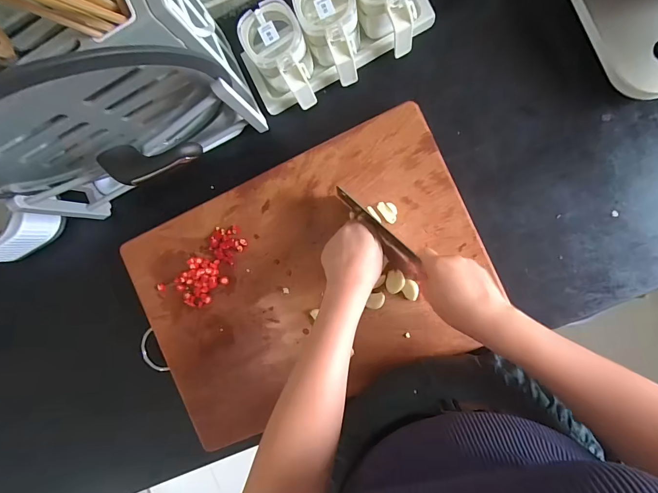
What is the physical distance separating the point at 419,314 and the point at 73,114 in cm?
47.2

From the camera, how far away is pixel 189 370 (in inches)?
20.62

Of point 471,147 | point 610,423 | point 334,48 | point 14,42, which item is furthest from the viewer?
point 471,147

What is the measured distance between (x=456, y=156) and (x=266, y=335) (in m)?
0.377

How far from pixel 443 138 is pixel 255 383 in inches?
17.62

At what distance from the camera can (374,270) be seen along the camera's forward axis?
40.2cm

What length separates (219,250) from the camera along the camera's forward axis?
1.652 feet

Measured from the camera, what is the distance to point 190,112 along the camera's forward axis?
0.407m

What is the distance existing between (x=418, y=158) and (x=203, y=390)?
46.0 centimetres

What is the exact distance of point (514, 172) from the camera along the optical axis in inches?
18.50

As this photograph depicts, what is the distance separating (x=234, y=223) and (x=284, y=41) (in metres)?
0.248

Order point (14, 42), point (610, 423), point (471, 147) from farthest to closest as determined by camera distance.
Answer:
point (471, 147) > point (14, 42) > point (610, 423)

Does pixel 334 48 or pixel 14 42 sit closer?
pixel 14 42

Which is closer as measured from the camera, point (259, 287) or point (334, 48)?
point (334, 48)

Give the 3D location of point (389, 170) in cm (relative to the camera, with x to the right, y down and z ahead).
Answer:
(8.5, -10.5, 47.2)

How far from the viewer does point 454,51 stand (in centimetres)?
47.6

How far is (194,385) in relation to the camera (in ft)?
1.714

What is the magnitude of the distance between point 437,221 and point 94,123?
0.435m

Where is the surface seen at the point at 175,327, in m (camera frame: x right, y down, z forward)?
(-0.231, 0.123, 0.527)

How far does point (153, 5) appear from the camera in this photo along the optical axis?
1.024 ft

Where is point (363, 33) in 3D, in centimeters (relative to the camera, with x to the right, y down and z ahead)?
(4.9, -29.8, 48.0)

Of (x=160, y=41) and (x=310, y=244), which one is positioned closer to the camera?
(x=160, y=41)

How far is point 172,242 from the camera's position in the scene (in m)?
0.531
